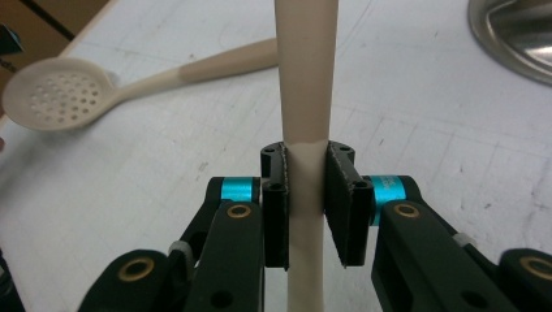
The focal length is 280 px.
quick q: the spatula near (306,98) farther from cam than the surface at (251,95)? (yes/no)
no
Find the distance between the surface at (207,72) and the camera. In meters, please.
roughly 0.25 m
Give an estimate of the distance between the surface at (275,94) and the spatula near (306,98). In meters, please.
roughly 0.14 m
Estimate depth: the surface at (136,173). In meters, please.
roughly 0.24 m
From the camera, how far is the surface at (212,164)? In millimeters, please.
roughly 212 mm
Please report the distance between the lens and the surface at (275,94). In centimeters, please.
roughly 22 cm
